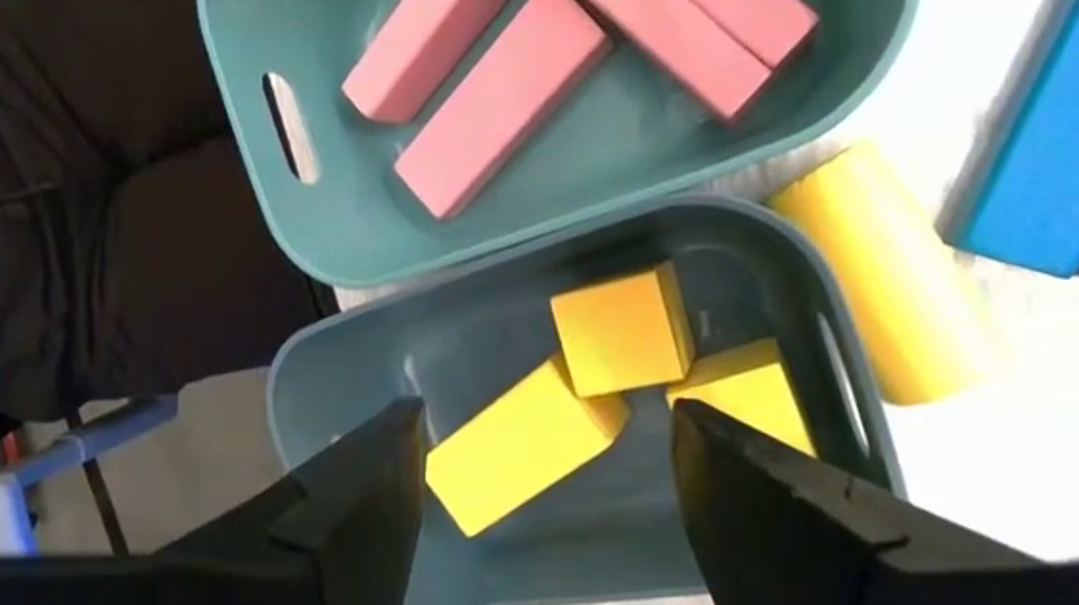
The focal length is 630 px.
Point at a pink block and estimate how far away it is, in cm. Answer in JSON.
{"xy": [447, 10], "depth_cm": 17.3}
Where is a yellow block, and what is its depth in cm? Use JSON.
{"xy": [541, 431], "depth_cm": 18.0}
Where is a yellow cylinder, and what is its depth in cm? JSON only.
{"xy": [918, 311], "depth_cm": 14.2}
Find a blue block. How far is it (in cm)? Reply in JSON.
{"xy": [1033, 219], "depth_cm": 14.1}
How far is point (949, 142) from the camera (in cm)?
15.6
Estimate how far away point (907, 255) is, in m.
0.142
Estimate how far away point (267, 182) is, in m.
0.170
